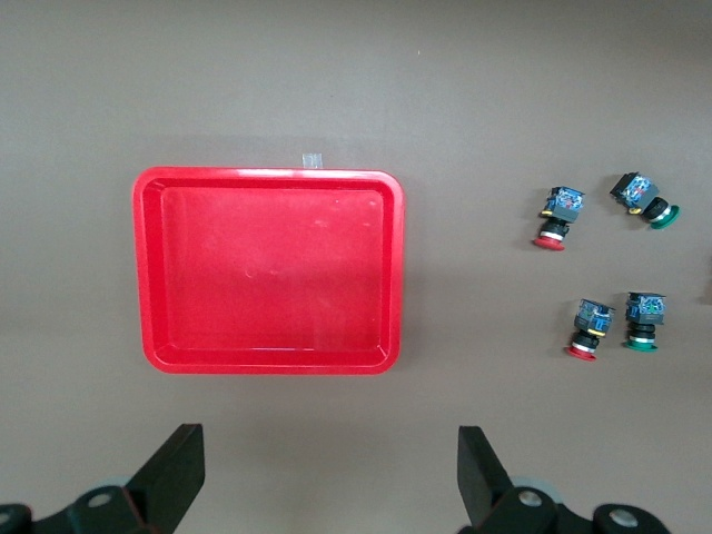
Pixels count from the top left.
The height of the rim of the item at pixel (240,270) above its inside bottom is 0.027 m.
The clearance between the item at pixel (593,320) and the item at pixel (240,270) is 0.235 m.
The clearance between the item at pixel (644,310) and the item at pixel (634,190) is 0.089 m.
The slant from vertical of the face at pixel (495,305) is 90 degrees.
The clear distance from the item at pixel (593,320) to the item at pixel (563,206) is 0.087 m.
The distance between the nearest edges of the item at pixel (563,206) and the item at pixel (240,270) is 0.171 m.
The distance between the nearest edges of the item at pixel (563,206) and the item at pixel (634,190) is 0.042 m.
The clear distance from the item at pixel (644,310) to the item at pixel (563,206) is 0.131 m.
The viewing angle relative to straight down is 9 degrees.
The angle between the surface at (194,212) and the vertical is 89 degrees.
